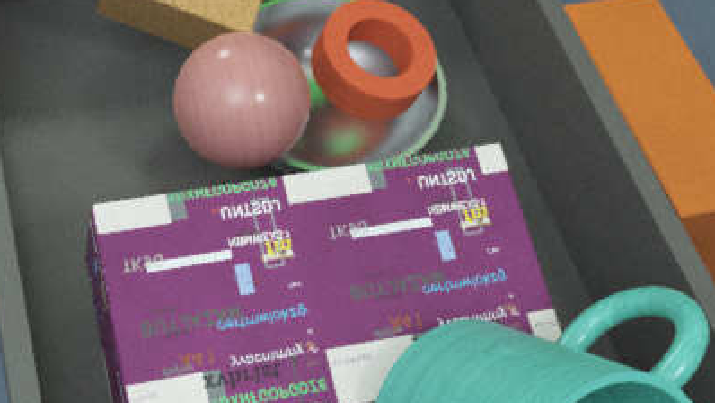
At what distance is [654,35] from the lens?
1.866 feet

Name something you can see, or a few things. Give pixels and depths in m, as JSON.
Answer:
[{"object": "ball", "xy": [241, 99], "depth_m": 0.497}]

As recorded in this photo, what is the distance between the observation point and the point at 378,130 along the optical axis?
0.60 m

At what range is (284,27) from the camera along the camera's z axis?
0.61 m

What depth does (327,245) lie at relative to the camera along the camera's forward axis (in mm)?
477
